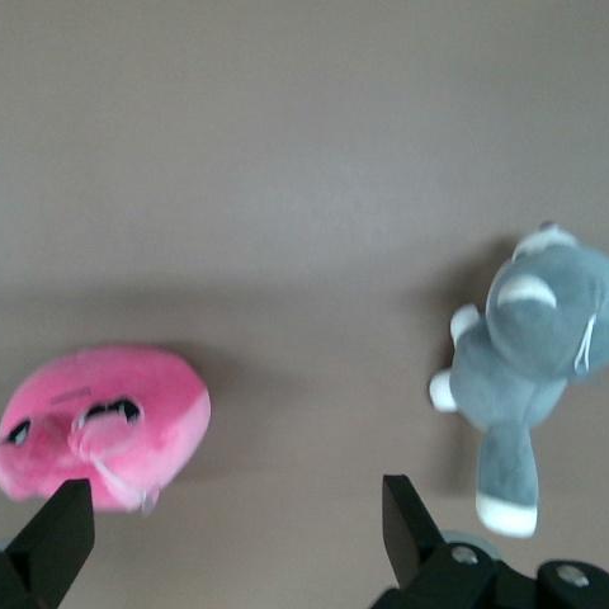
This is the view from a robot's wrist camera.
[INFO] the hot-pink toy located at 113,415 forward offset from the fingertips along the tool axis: 18 cm
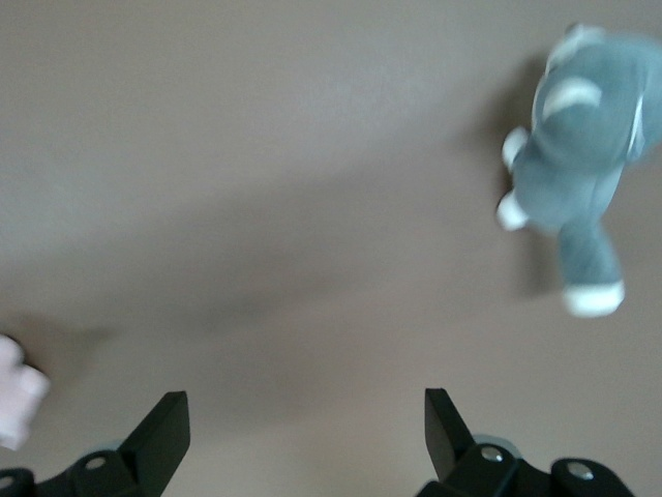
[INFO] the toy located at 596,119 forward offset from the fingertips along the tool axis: 17 cm
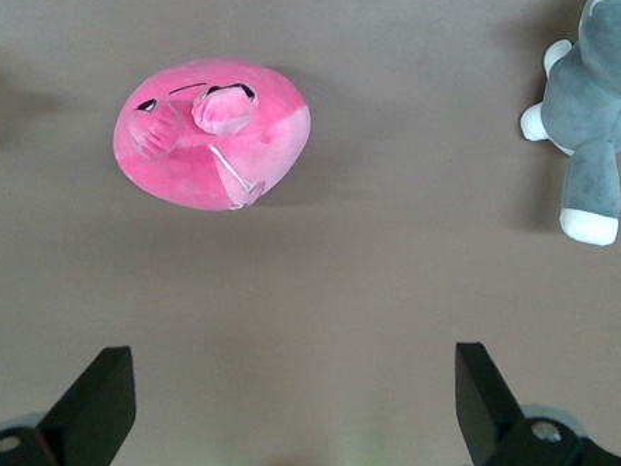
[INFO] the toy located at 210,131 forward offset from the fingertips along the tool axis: 27 cm
